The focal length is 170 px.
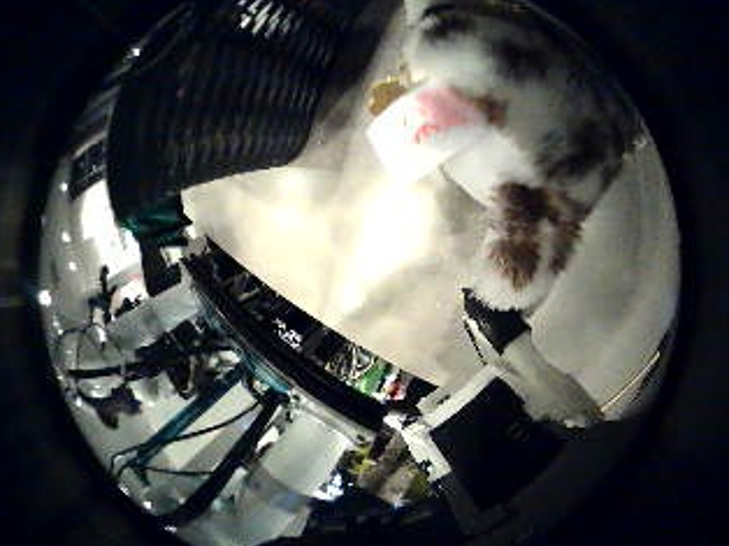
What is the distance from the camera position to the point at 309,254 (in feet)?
0.554

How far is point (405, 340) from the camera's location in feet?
0.526

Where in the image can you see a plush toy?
[514, 170]

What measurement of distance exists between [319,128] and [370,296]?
0.484 ft

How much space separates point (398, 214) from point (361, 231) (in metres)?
0.032

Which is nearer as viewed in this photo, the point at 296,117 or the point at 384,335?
the point at 296,117

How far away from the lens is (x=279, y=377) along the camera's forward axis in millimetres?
239

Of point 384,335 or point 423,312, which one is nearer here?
point 423,312

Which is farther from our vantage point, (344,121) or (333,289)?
(333,289)

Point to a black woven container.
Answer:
(224, 89)

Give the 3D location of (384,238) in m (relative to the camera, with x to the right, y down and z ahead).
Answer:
(0.015, -0.026, 0.128)

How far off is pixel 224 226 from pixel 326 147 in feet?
0.787

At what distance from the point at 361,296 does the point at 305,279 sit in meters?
0.069

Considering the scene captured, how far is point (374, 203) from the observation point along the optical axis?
11.9 cm

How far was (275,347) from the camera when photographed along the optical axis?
0.255m

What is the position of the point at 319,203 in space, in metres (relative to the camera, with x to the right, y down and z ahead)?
(-0.038, -0.059, 0.139)

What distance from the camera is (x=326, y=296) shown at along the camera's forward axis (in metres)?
0.183

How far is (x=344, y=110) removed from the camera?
0.096 metres

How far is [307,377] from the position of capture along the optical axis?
22.9cm
